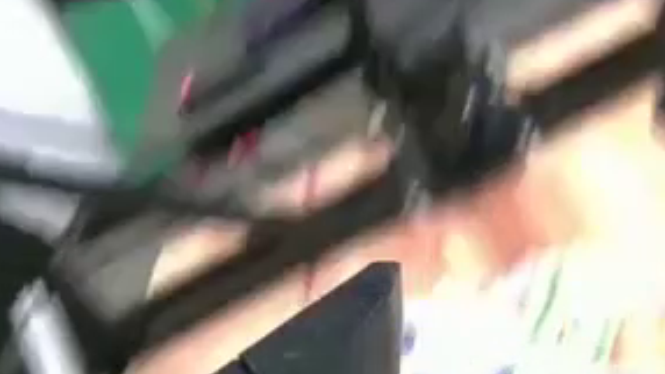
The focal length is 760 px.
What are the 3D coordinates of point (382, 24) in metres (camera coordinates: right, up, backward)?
(0.039, 0.123, -0.567)

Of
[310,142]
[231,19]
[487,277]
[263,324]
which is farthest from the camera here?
[231,19]

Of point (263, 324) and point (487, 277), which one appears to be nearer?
point (487, 277)

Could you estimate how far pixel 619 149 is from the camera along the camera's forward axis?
21.82 inches

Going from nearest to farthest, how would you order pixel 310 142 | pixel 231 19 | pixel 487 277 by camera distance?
pixel 487 277 → pixel 310 142 → pixel 231 19

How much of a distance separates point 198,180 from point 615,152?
1.861 feet

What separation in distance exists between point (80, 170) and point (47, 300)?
0.391ft

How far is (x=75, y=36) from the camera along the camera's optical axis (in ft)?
11.672

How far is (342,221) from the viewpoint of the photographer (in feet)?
2.169

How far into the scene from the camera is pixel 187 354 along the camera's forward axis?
0.677 m

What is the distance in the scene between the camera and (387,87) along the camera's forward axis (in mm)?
597

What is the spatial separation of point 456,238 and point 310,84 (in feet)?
1.377

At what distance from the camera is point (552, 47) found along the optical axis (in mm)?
743

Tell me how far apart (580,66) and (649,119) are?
0.428 feet

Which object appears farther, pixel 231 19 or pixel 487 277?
pixel 231 19

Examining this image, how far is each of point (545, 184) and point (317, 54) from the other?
0.443 meters

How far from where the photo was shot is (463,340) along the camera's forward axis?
0.488 metres

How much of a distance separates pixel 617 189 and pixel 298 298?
0.278 meters

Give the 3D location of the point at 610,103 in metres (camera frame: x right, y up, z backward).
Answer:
(0.238, 0.072, -0.612)

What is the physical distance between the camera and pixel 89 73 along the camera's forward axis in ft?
11.735

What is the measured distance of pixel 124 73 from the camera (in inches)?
139.57

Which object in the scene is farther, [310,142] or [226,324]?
[310,142]

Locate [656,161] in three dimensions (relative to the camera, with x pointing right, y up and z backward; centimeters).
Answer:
(23.7, 1.8, -51.8)
